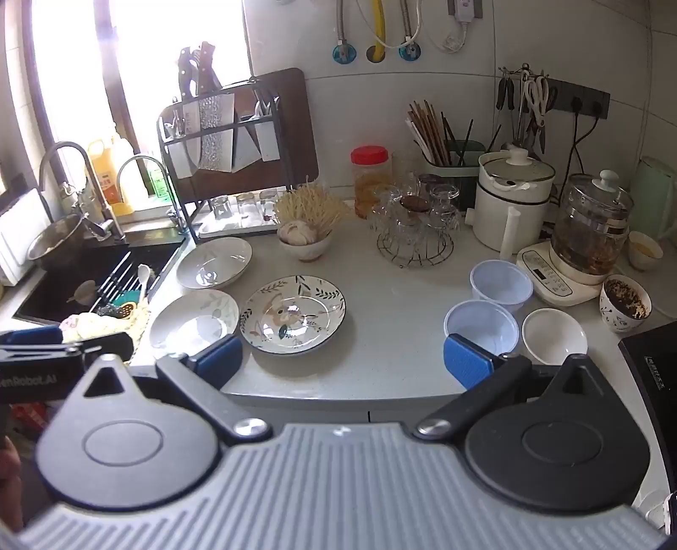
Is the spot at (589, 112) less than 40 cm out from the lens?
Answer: No
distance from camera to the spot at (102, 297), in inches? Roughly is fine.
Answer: 27 in or so.
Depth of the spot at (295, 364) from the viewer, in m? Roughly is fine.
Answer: Around 0.47 m.
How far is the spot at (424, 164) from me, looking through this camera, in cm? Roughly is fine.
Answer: About 71 cm.
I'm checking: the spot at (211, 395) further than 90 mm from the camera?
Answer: No
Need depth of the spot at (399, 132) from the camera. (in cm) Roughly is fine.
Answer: Approximately 75 cm.
